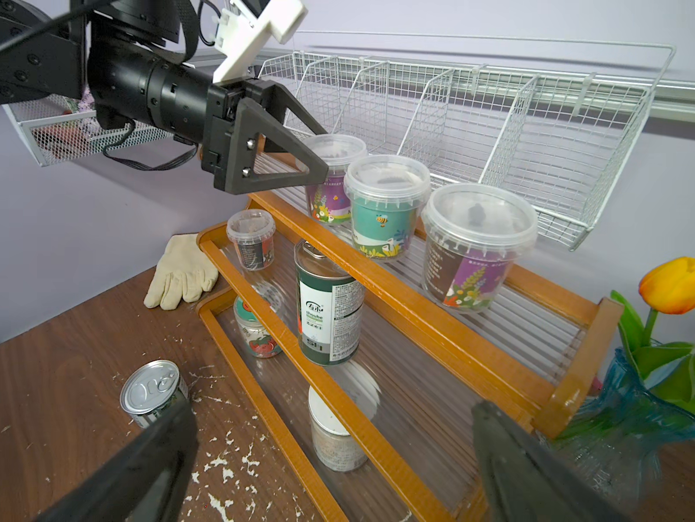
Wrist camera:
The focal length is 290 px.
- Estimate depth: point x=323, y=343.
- Roughly 306 millimetres
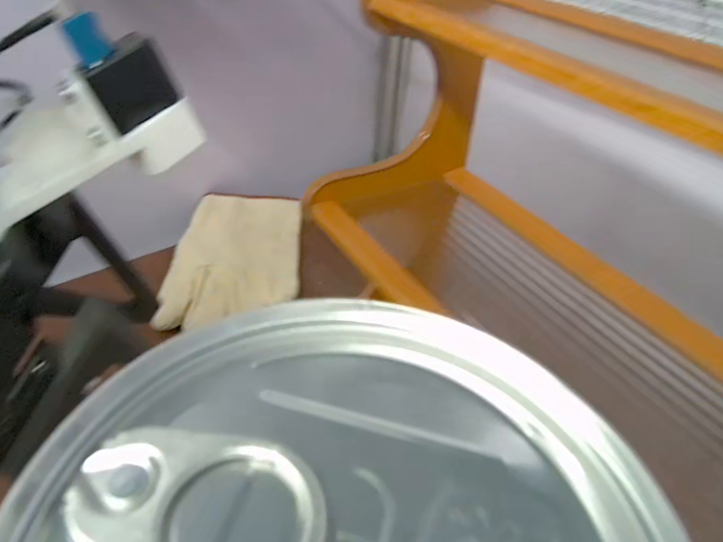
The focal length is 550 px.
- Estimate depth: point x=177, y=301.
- Roughly 531 millimetres
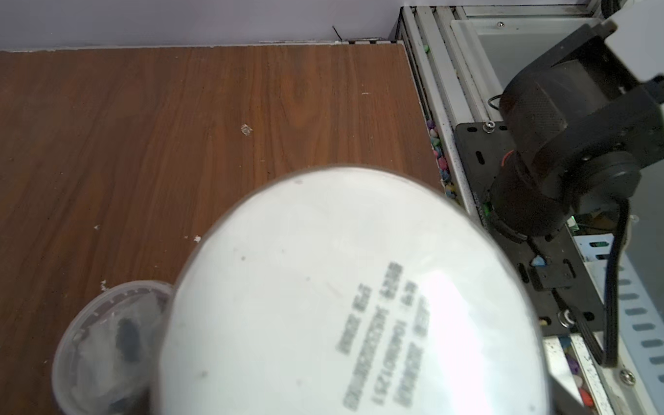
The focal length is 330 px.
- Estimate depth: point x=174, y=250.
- Roughly 279 millimetres
